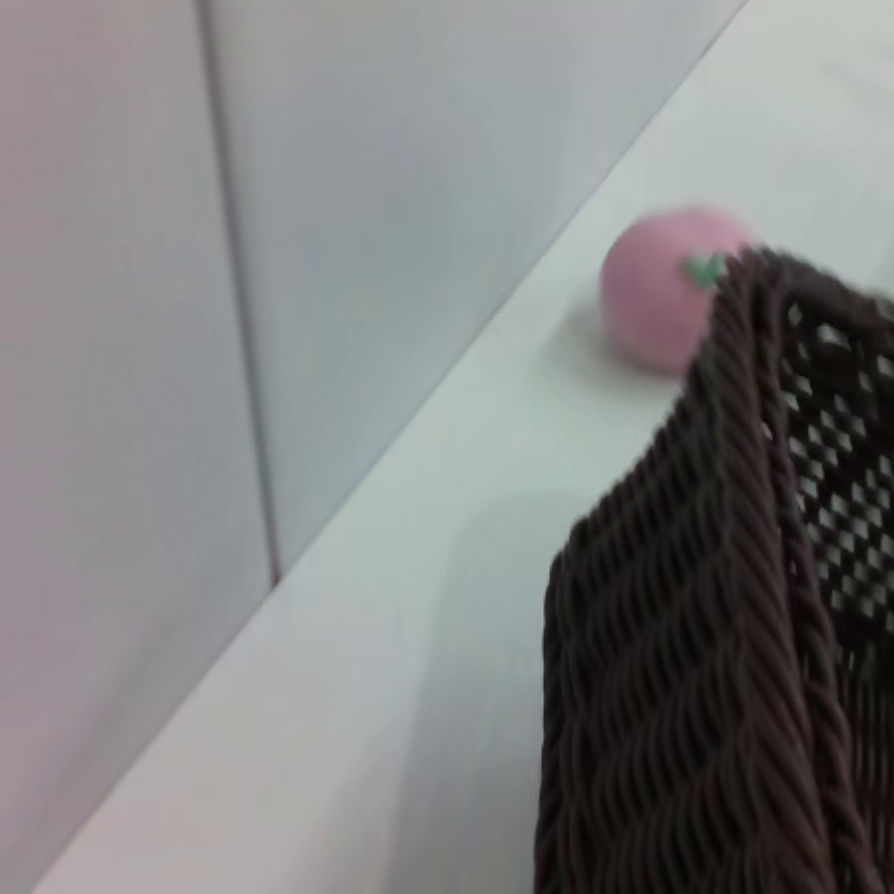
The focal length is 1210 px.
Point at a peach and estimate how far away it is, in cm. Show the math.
Position in the image: (666, 287)
Edge pixels: (623, 353), (702, 206)
Size in the image = sqrt((702 - 623)**2 + (353 - 206)**2) = 167 px
Actual size ~ 6.5 cm
Distance = focal length * actual size / size in the image = 1210 * 6.5 / 167 = 47.1 cm
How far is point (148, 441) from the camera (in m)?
0.315
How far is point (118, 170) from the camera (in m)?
0.267
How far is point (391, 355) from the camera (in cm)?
43.3
